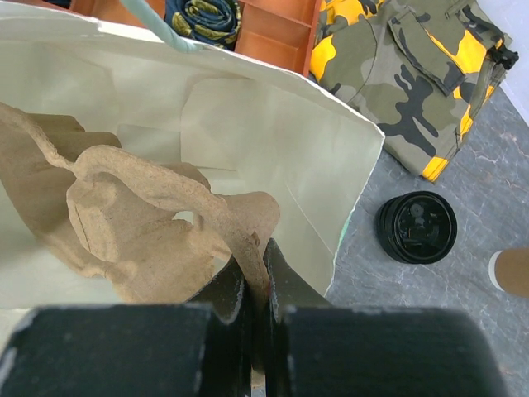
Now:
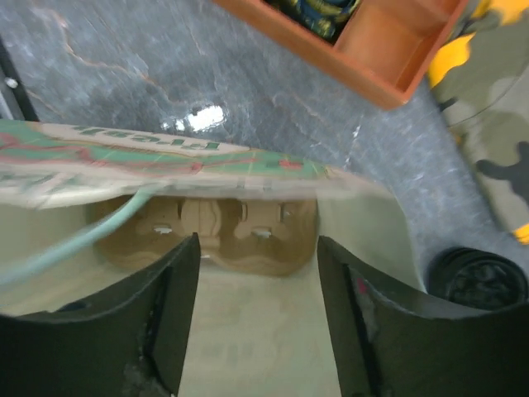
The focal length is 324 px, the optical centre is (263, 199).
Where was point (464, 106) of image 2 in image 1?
[348, 87]
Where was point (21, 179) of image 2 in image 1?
moved
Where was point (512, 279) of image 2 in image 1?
[436, 206]
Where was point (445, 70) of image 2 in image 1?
[324, 64]
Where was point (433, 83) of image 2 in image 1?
[318, 77]
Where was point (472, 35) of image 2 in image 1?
[332, 35]
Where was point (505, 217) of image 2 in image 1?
[411, 164]
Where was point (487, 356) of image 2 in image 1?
on the gripper
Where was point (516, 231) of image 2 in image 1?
[423, 172]
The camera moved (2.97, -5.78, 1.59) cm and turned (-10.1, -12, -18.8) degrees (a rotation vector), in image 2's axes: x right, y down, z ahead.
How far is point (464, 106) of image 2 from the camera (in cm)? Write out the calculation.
In image 1: (348, 87)
Lens distortion: small
Corrected for the turn = (348, 87) rotated by (10.1, 12, 18.8) degrees = (484, 57)
Disparity in y = 57 − 106 = -49 px
Pixels from centre = 57 − 199 = -142 px
Depth = (focal length × move down − pixels from centre × move ahead) / disparity = (324 × (-5.78) − (-142) × 1.59) / (-49) = (-1872.72 − (-225.78)) / (-49) = -1646.94 / (-49) = 33.6 cm
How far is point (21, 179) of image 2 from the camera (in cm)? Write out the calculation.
In image 1: it moved, so can't triangulate
Depth by eye ≈ 10.6 cm
